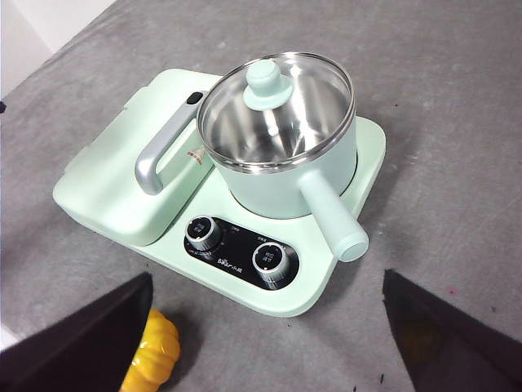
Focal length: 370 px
Input: Thinking about their actual sizes, which is smaller, the mint-green knob or the lid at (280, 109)? Answer in JSON.
Output: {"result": "mint-green knob"}
Input: Horizontally in the photo, is the path from the lid to the pumpkin to the right or to the left? Answer in JSON.
Output: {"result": "left"}
Input: For the mint-green knob to end up at the pumpkin, does it shift right or left? Answer in JSON.
Output: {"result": "left"}
Input: To get to the lid, what vertical direction in the photo does the pumpkin need to move in? Answer in JSON.
Output: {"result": "up"}
Input: In the image, to move the mint-green knob to the pumpkin, is the direction down or up? Answer in JSON.
Output: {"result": "down"}
